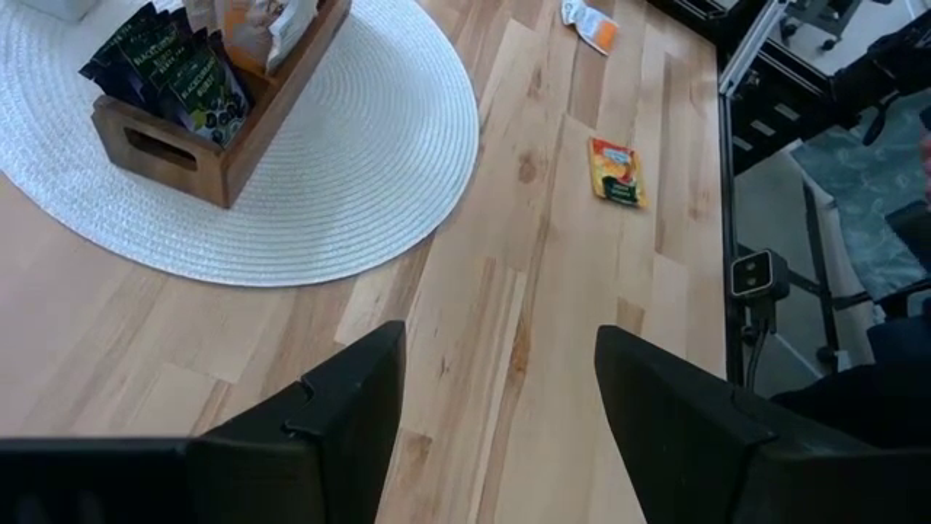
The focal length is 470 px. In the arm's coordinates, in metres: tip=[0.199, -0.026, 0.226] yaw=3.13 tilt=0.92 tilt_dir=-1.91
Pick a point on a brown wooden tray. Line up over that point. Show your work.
Brown wooden tray: at (153, 147)
Spot straight below the gripper: (342, 459)
Gap right in the image ≈ -0.145 m
Gap up in the image ≈ 0.165 m
Image right, in the arm's axes = (cos(yaw), sin(yaw)) = (cos(3.13), sin(3.13)) = (-1.000, 0.012)
Image up, in the arm's axes = (-sin(yaw), cos(yaw)) = (-0.012, -1.000)
Move = gap right × image right + gap up × image up = -0.145 × (-1.000, 0.012) + 0.165 × (-0.012, -1.000) = (0.143, -0.167) m
New position = tip + move = (0.199, -0.026) + (0.143, -0.167) = (0.342, -0.193) m
Distance to move = √(0.143² + (-0.167)²) = 0.220 m
Lined up before moving (within 0.02 m)? 0.220 ≥ 0.02, so no
